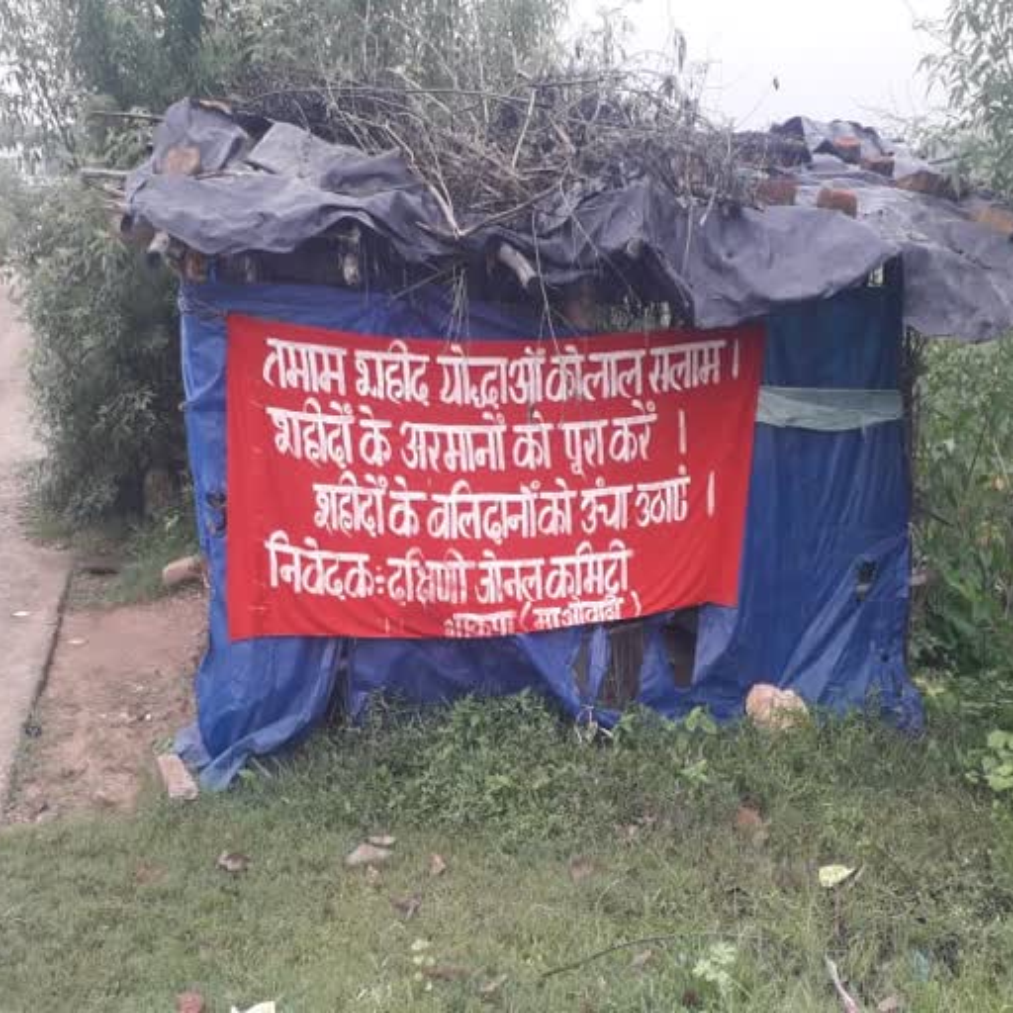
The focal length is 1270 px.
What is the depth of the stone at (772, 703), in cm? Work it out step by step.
Opposite edges: (744, 706), (807, 706)
True span: about 25.3 cm
Span in pixels = 807 - 744 = 63 px
Distance = focal length * true span / span in pixels = 1270 * 25.3 / 63 = 510.0 cm
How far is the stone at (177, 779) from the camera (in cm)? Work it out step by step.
Opposite edges: (168, 752), (187, 801)
True span: about 20.0 cm
Span in pixels = sqrt((187 - 168)^2 + (801 - 752)^2) = 53 px
Distance = focal length * true span / span in pixels = 1270 * 20.0 / 53 = 479.2 cm
